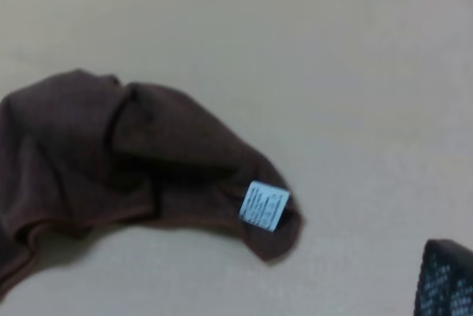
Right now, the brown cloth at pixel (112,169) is 23.6 cm from the gripper tips.
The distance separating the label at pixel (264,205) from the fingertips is 23.8 cm.
